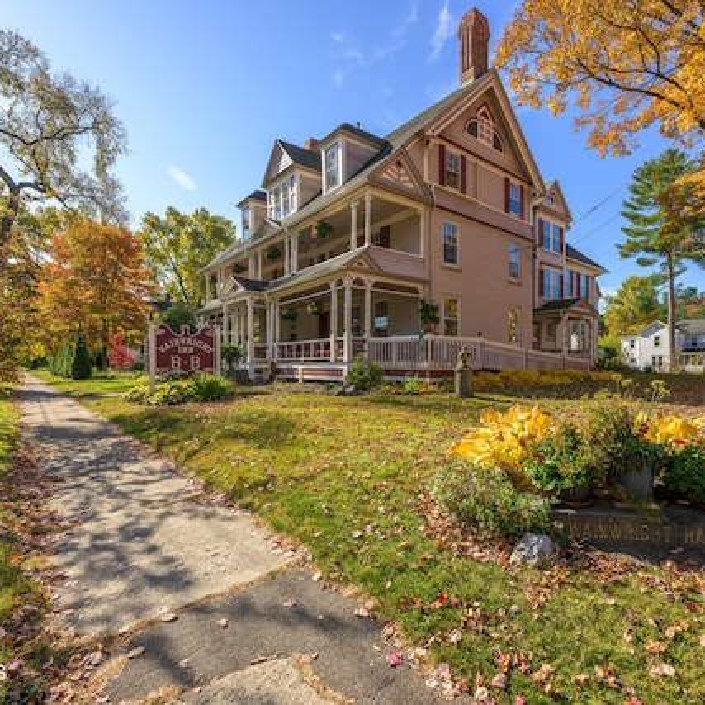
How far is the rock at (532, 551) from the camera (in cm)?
348.6
